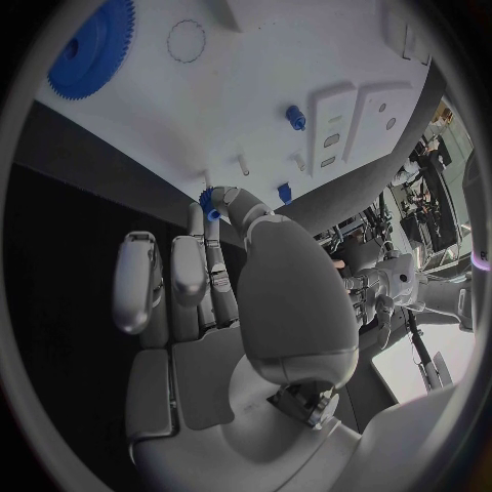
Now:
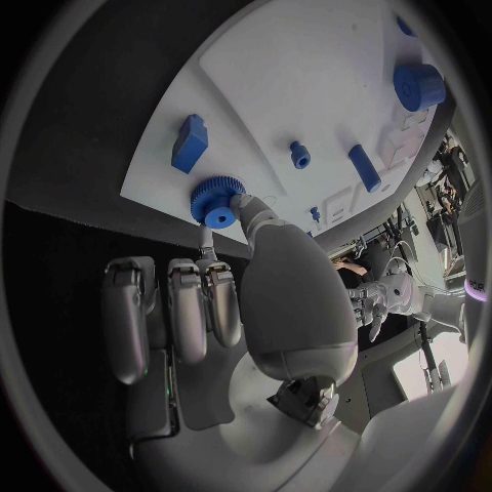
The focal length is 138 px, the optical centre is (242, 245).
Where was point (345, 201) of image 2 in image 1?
[344, 114]
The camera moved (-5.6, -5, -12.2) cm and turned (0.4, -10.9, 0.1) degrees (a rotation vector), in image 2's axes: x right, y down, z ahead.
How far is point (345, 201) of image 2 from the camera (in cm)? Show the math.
Match in image 1: (344, 114)
Lens distortion: too large to triangulate
Depth ≈ 19.8 cm
